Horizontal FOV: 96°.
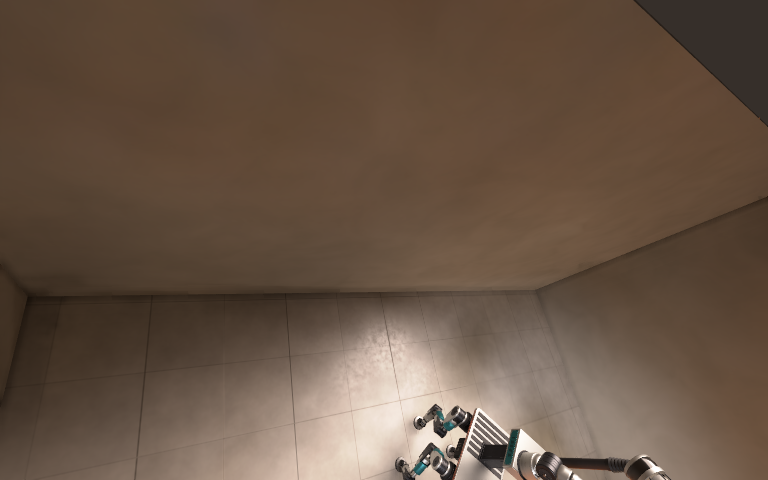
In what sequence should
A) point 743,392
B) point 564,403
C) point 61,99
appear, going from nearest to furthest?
1. point 61,99
2. point 743,392
3. point 564,403

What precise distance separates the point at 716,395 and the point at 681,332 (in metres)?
0.549

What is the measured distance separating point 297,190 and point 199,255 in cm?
81.6

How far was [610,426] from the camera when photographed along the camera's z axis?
3692 millimetres

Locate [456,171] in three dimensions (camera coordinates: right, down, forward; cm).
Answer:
(34.6, -32.6, 164.8)

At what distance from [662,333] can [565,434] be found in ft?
4.695

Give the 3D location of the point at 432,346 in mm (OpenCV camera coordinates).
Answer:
(464, 1019, 3308)

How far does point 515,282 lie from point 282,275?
8.862 ft

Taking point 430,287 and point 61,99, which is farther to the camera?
point 430,287

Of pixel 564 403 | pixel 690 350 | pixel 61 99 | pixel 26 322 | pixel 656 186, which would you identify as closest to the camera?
pixel 61 99

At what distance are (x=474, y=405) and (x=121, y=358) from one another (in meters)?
2.829

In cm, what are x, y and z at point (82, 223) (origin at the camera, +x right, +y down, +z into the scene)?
(-128.9, -7.1, 147.8)

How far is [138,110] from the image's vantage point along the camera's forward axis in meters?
1.032

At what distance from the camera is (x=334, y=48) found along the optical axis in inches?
38.12

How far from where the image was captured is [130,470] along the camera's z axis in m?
1.904

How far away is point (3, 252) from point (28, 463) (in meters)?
1.078

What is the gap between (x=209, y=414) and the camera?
2.194m

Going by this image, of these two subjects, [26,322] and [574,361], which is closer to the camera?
[26,322]

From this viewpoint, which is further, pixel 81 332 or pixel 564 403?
pixel 564 403

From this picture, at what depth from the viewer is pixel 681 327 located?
127.81 inches

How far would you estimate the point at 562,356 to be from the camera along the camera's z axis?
4182 mm

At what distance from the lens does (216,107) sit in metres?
1.073

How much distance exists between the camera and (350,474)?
245.3 cm
